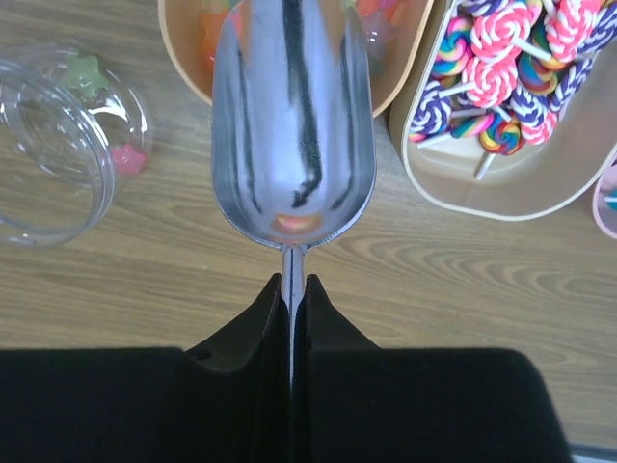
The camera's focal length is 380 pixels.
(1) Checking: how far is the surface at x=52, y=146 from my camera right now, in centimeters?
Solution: About 21.6 cm.
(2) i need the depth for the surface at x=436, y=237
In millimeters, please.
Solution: About 253 mm.
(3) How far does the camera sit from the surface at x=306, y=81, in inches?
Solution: About 4.9 in.
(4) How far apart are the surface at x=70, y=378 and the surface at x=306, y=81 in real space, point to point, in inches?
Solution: About 4.5 in.
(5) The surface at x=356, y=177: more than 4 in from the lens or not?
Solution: Yes.
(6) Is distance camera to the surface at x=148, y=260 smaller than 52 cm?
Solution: Yes.
